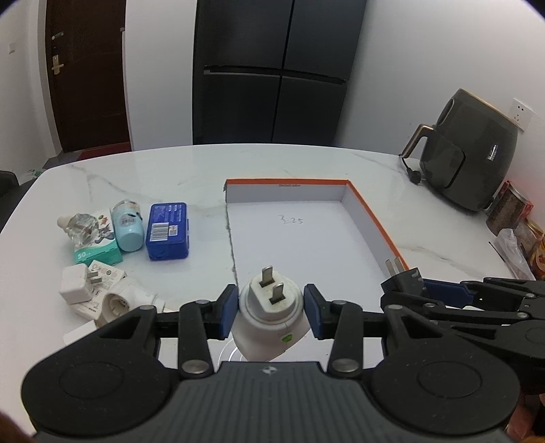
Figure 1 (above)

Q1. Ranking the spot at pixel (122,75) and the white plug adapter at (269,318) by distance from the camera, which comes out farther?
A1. Farther: the spot at pixel (122,75)

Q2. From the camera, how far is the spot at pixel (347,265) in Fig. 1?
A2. I'd estimate 14.6 inches.

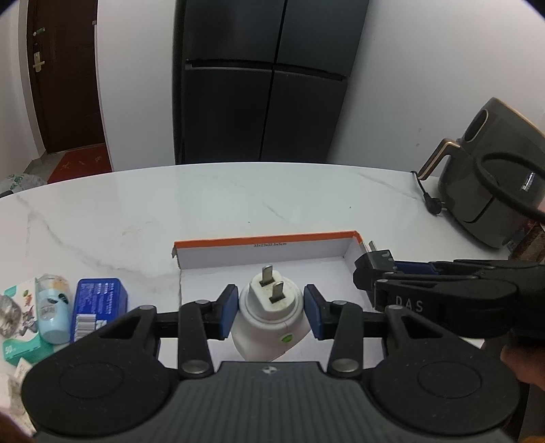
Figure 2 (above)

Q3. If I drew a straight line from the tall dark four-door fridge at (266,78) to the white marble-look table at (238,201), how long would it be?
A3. About 35.4 inches.

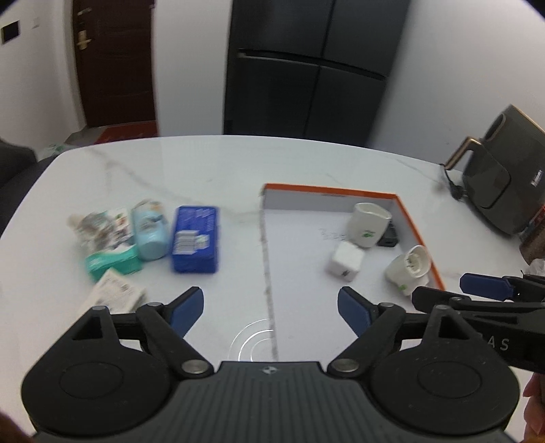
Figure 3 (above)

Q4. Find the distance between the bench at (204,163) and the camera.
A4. Roughly 18.1 inches from the viewpoint.

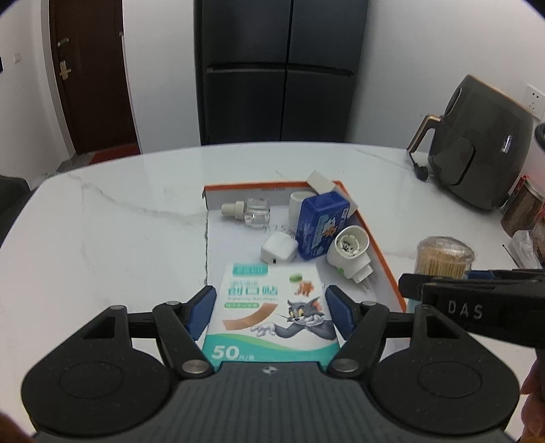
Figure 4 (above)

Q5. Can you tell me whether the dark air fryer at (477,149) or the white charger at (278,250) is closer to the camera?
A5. Closer: the white charger

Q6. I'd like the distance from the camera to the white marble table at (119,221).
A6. 15.4 inches, roughly.

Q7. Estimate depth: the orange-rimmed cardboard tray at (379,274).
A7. About 12.4 inches from the camera.

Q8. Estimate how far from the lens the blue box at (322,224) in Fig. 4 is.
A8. Depth: 12.4 inches.

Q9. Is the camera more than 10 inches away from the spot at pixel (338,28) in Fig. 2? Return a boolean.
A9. true

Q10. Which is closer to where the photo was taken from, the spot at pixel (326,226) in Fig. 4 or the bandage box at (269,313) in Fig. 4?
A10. Pretty sure it's the bandage box at (269,313) in Fig. 4.

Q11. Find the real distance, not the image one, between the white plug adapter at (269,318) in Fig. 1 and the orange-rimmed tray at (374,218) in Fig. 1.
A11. 12.4 inches or so.

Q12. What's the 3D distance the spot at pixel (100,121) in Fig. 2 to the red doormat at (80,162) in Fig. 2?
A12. Roughly 14.7 inches in a straight line.

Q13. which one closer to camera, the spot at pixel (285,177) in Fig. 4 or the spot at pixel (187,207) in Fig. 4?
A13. The spot at pixel (187,207) in Fig. 4, by the look of it.

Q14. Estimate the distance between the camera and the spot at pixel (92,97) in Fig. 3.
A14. It's roughly 63.6 inches from the lens.

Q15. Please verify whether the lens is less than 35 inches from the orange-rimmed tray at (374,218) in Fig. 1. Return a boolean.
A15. true

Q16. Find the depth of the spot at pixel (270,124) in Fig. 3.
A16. It's roughly 50.6 inches from the lens.

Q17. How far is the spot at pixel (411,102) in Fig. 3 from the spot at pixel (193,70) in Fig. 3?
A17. Around 42.8 inches, point to point.

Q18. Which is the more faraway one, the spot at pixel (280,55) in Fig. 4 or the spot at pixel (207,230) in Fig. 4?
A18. I'd go with the spot at pixel (280,55) in Fig. 4.

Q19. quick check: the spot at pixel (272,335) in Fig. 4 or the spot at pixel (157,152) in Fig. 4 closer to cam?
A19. I'd say the spot at pixel (272,335) in Fig. 4.

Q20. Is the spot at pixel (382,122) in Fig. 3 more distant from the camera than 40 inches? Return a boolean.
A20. true

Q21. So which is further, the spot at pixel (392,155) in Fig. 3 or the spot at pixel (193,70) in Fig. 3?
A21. The spot at pixel (193,70) in Fig. 3 is the more distant one.

